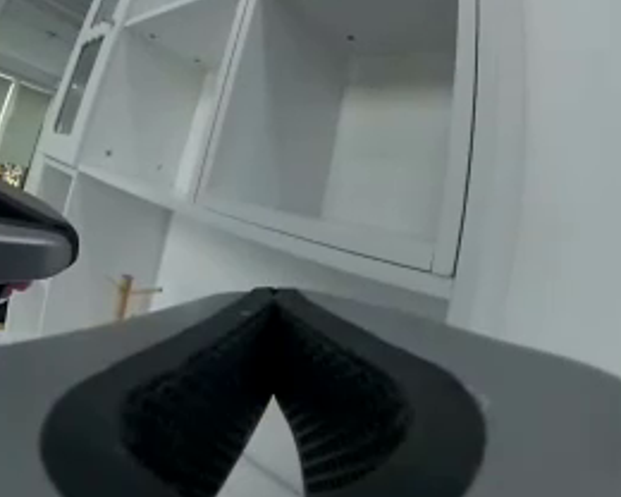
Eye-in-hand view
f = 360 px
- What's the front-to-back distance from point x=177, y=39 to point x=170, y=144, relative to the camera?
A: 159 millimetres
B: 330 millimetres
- A
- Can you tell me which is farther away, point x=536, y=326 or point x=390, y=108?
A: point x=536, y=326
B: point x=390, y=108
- B
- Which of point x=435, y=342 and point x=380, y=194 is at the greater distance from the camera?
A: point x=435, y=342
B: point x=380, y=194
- B
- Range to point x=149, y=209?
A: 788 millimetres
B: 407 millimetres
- A
